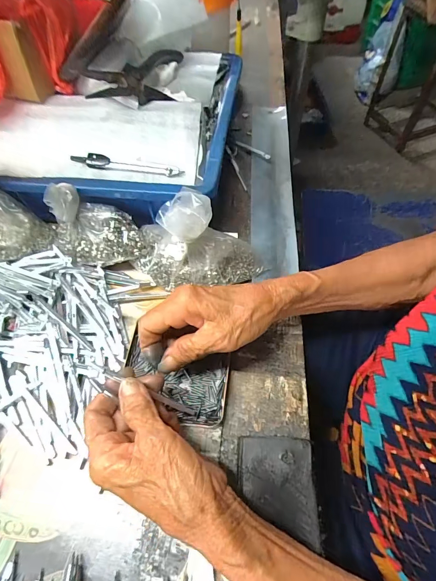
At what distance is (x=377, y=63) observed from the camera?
160.2 centimetres

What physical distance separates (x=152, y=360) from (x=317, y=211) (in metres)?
0.97

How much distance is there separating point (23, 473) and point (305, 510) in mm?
227

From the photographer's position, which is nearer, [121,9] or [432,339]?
[432,339]

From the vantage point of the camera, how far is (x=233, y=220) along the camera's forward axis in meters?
0.41

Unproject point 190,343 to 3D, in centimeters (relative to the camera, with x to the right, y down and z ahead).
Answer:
(-2.1, 4.0, 25.4)

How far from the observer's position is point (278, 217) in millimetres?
403

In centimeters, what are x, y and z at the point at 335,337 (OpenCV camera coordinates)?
(14.3, 5.7, 40.7)

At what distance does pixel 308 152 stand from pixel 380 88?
1.706 ft

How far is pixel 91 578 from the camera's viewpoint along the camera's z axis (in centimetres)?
23.8

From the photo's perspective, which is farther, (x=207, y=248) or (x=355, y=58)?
(x=355, y=58)

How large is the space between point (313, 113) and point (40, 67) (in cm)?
146.9

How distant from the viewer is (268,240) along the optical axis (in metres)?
0.38

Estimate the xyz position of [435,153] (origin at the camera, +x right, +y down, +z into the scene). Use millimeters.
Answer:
(927, -586, 1424)

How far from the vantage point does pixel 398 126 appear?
157.7 cm

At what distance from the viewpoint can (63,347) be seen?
314 millimetres

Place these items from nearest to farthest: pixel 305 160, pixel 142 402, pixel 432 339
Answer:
pixel 142 402 < pixel 432 339 < pixel 305 160

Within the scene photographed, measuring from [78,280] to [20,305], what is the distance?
0.198 ft

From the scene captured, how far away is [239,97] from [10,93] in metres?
0.33

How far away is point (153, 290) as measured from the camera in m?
0.36

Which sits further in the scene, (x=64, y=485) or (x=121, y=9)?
(x=121, y=9)

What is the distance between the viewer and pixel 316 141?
1490mm

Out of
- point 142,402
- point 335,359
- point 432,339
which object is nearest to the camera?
point 142,402
